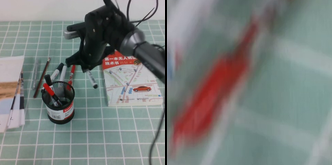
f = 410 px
real distance pixel (179, 71) to pixel (310, 162):
8 centimetres
viewer distance to pixel (236, 25):
20 centimetres
depth to pixel (244, 95):
21 centimetres
3D distance between pixel (275, 132) and pixel (236, 25):
6 centimetres
pixel (275, 132) depth:
21 centimetres
pixel (244, 41) range from camera:
20 centimetres
